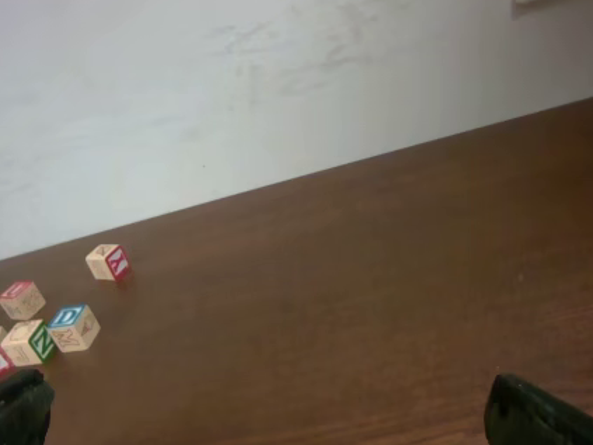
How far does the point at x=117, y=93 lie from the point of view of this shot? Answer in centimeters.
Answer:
That's 55.2 centimeters.
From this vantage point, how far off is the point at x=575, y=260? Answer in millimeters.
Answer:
Looks like 361 millimeters.
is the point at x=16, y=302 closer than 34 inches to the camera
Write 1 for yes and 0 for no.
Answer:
1
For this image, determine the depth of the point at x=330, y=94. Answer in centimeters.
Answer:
Close to 58.3 centimeters.
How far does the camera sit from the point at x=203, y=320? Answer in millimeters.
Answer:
Approximately 403 millimeters.
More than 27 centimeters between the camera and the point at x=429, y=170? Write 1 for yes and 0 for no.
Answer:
1
